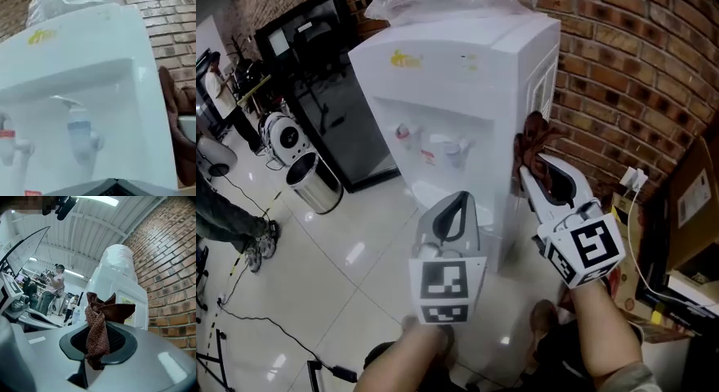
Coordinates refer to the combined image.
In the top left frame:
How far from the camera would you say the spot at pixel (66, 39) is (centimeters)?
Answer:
19.1 centimeters
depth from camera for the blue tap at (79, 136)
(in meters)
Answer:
0.135 meters
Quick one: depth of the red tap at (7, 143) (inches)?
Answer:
6.4 inches
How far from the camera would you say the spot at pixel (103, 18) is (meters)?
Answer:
0.186 meters
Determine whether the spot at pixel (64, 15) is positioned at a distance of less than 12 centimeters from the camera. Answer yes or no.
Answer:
no
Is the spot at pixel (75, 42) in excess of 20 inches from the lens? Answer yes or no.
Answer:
no
